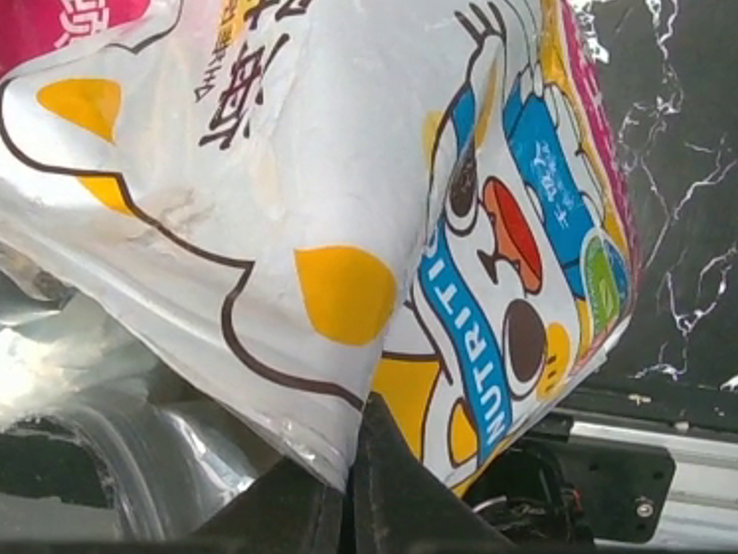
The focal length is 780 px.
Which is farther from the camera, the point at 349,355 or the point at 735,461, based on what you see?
the point at 735,461

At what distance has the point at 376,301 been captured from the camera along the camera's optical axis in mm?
119

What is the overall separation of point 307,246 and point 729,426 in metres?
0.431

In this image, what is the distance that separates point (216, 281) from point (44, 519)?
49.2 centimetres

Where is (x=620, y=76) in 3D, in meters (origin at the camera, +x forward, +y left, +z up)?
(0.403, -0.129, 0.103)

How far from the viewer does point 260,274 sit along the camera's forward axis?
0.119 meters

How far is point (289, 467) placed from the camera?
102 mm

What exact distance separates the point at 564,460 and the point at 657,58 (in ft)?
0.785

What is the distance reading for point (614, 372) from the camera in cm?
46.4

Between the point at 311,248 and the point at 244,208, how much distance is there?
0.047ft

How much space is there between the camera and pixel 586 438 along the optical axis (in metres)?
0.482

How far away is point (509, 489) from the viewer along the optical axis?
43.3 centimetres

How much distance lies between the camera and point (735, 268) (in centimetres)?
43.5

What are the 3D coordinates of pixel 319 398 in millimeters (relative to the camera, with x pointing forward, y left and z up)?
(109, 7, -17)

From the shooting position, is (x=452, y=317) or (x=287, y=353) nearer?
(x=287, y=353)

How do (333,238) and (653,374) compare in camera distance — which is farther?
(653,374)

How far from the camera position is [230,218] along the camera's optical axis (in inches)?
4.92

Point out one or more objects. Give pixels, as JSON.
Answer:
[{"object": "bag", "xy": [319, 123]}]
